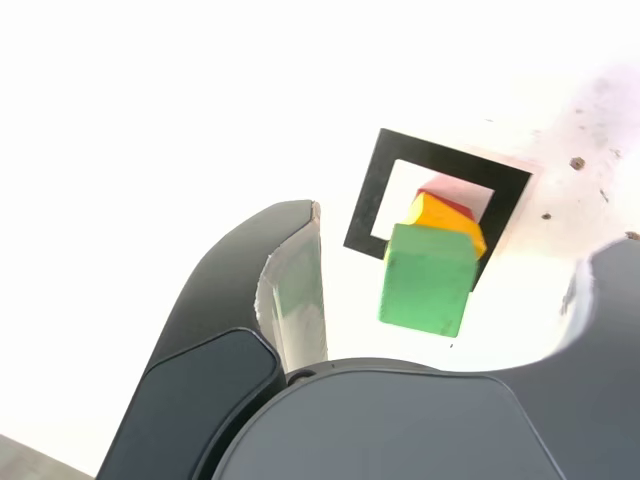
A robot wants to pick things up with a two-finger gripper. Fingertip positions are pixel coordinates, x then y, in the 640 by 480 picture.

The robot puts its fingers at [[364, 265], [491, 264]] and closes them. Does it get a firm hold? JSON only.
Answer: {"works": true}

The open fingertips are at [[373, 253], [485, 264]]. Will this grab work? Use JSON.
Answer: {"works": true}

